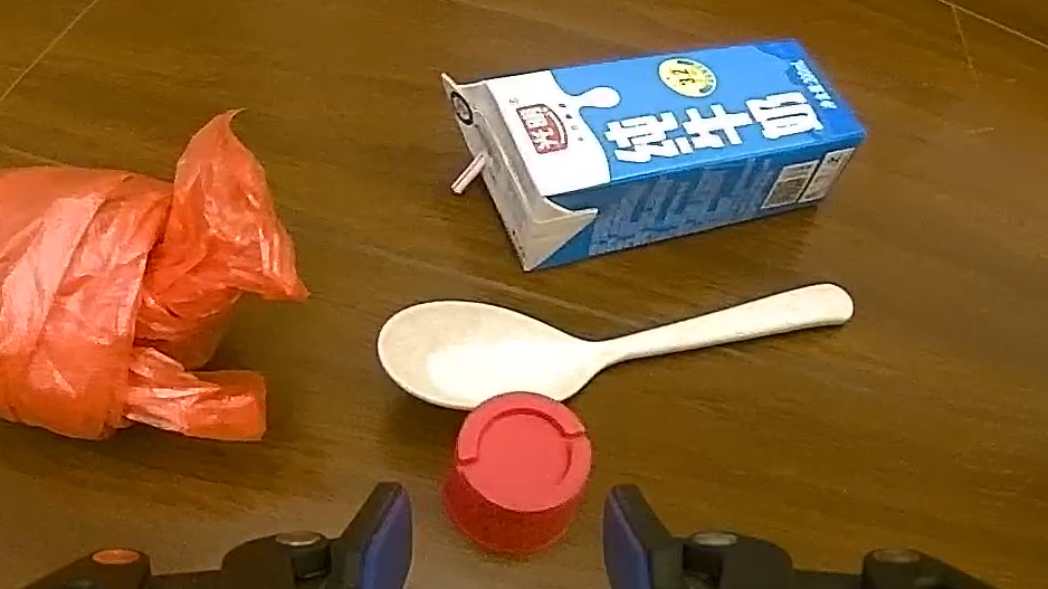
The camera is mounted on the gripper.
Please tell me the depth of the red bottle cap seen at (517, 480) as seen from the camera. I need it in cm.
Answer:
18.7
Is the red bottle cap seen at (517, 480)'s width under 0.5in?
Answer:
no
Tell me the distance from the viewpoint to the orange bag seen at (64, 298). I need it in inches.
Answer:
6.7
